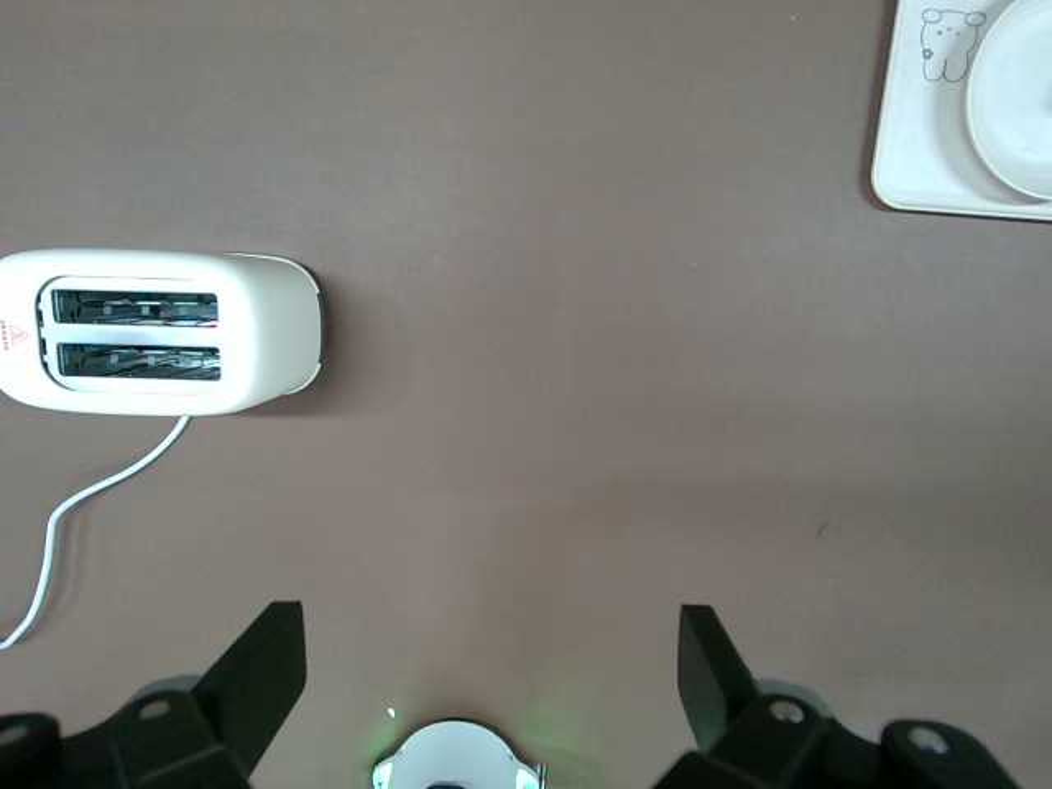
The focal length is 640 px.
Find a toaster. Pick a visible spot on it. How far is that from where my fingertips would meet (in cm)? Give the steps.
Where the fingertips would meet: pixel (491, 642), depth ≈ 16.4 cm
Toaster: pixel (158, 329), depth ≈ 49.3 cm
Ahead = object depth - fingertip depth = 49.3 - 16.4 = 32.9 cm
Right of the fingertips ≈ -28.0 cm
Down from the fingertips ≈ -11.8 cm
Straight-line distance = √(ahead² + right² + down²) = √(32.9² + (-28.0)² + (-11.8)²) = 44.8 cm
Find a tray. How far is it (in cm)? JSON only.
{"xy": [921, 156], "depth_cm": 61.2}
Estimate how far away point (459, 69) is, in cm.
60.2
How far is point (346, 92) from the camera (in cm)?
60.5
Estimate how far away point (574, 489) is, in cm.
67.2
